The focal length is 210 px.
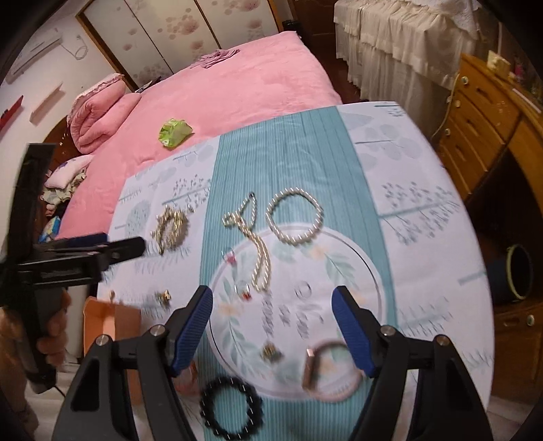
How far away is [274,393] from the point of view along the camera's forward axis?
0.572ft

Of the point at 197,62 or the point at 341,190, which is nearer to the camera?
the point at 341,190

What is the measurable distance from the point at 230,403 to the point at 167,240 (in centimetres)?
25.0

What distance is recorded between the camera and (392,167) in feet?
0.79

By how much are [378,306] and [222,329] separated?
0.17 m

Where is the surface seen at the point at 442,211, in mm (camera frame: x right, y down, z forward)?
(217, -29, 198)

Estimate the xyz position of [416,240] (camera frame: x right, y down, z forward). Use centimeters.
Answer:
(16.6, 0.7, 19.7)

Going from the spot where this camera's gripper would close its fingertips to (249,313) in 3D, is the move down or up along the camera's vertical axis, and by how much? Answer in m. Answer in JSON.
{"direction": "down", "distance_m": 0.053}

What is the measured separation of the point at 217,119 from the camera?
2.071ft

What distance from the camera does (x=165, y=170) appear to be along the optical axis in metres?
0.39

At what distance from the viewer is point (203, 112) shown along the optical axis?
2.301 feet

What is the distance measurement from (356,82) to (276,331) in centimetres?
183.3

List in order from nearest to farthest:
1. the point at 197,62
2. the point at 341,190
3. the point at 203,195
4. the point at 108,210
the point at 341,190
the point at 203,195
the point at 108,210
the point at 197,62

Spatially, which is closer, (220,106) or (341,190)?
(341,190)

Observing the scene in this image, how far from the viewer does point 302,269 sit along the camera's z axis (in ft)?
0.74

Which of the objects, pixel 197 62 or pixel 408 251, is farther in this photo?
pixel 197 62

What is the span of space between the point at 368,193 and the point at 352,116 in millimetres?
169

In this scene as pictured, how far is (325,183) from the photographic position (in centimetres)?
26.1

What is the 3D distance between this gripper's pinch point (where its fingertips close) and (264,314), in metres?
0.10

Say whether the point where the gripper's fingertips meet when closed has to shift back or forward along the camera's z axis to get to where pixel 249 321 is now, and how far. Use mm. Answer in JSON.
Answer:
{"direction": "forward", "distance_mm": 87}

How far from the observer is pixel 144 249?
0.570 feet

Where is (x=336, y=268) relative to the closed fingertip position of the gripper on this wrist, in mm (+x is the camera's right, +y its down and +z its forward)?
(68, 1, 84)

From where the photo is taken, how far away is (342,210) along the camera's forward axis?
23.9cm

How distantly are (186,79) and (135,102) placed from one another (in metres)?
0.67

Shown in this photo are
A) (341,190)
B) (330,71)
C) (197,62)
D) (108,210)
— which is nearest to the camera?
(341,190)

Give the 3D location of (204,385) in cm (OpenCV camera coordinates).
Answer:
(-8.3, 18.5, 19.4)

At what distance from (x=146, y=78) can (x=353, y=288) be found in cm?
324.0
